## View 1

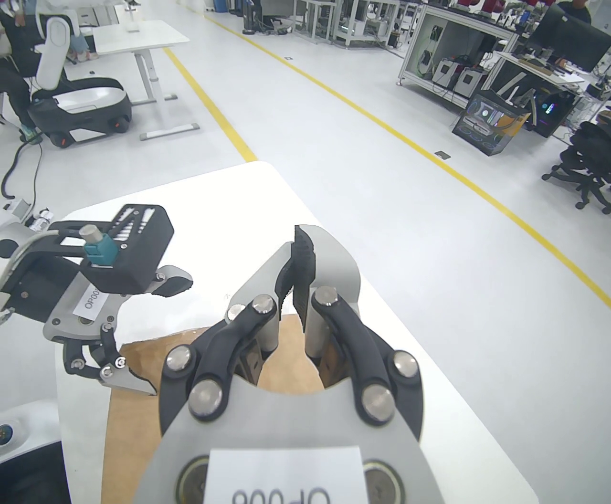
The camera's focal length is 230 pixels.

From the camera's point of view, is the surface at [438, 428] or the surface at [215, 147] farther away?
The surface at [215, 147]
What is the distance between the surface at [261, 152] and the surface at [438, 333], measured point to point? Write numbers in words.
One hundred sixty-five centimetres
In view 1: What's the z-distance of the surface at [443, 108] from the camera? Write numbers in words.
Two hundred sixty centimetres
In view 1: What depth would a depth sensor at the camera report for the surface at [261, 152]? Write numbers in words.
One hundred seventy-eight centimetres
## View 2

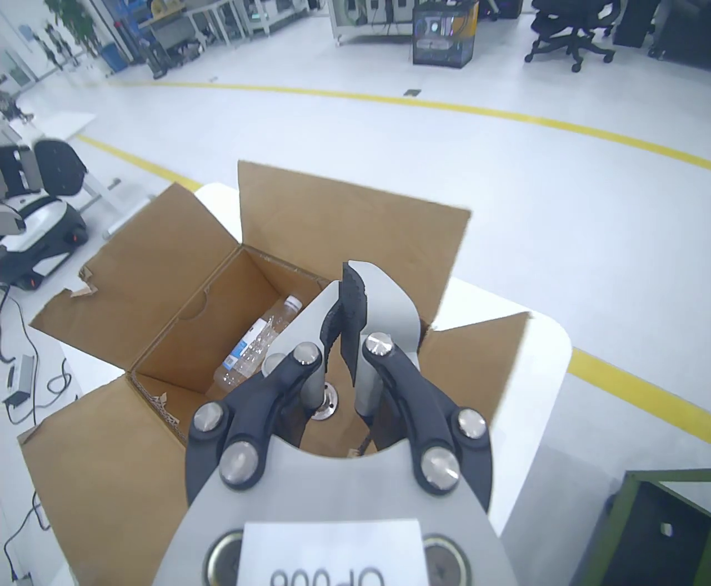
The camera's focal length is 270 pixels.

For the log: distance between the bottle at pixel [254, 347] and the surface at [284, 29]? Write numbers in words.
Five hundred twenty-six centimetres
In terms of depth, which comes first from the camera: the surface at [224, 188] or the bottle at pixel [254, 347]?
The bottle at pixel [254, 347]
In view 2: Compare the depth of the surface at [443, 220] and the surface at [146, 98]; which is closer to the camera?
The surface at [443, 220]
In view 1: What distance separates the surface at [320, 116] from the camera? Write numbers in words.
Two hundred nineteen centimetres
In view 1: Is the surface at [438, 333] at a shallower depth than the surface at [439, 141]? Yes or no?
Yes
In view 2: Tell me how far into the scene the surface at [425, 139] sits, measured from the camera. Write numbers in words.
One hundred sixty-eight centimetres
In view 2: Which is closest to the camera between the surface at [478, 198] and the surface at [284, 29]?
The surface at [478, 198]
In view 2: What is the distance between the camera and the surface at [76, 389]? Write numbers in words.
One hundred twenty-four centimetres
